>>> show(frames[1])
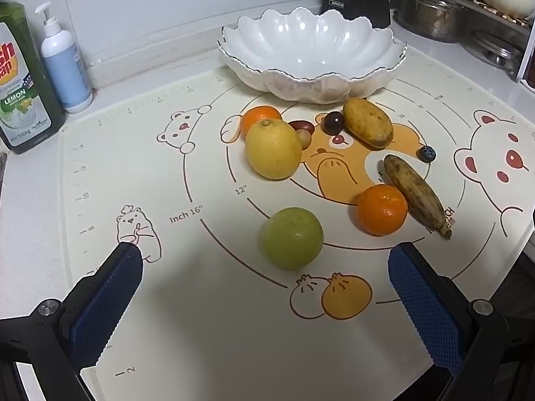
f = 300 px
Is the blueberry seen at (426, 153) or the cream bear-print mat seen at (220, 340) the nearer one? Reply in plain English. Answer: Closer: the cream bear-print mat
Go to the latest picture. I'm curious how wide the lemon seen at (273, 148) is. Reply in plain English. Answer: Close to 0.058 metres.
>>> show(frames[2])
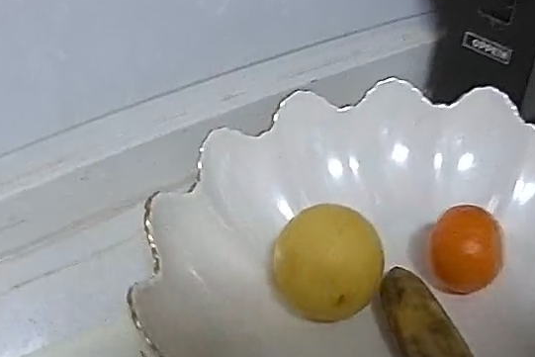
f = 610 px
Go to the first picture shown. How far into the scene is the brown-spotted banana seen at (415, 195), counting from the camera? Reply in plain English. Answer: The depth is 0.255 metres.
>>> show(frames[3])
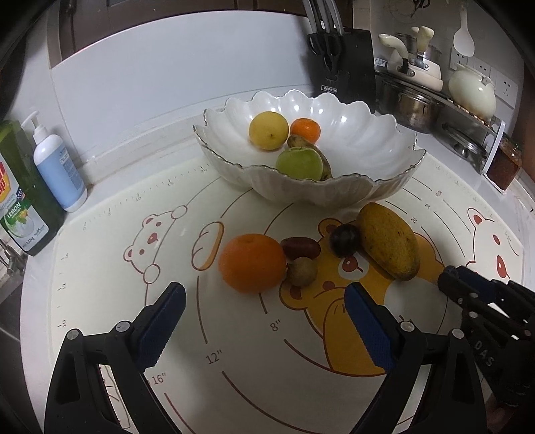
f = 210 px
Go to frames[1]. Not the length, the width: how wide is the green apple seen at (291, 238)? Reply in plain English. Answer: About 0.049 metres across.
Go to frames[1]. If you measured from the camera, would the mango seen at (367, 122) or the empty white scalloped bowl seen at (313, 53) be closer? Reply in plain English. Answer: It's the mango.
